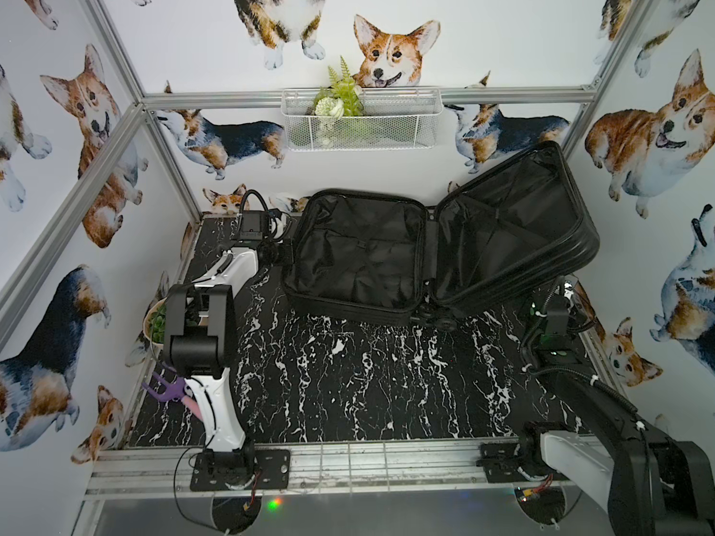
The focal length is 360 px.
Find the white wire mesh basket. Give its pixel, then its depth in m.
(310, 126), 0.876 m
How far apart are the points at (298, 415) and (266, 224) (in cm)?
44.6
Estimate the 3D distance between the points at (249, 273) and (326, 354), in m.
0.35
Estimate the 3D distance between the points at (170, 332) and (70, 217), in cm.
33.9
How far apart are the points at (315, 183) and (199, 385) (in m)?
0.80
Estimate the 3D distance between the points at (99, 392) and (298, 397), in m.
0.43
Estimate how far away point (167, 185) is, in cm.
111.0
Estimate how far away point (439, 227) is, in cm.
105.0
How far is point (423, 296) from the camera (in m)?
0.90
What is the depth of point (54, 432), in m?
0.66
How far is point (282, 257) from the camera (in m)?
0.91
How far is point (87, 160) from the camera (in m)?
0.76
